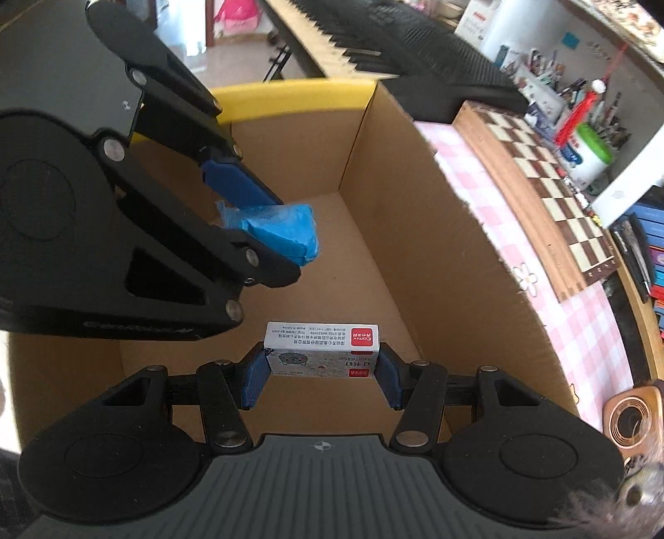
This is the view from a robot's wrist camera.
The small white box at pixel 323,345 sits 0.126m from the camera.
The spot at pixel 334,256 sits 0.244m from the camera.
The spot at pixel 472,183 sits 0.324m from the camera.
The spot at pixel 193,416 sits 0.170m from the camera.
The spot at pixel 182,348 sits 0.194m from the camera.
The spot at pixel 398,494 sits 0.042m from the camera.
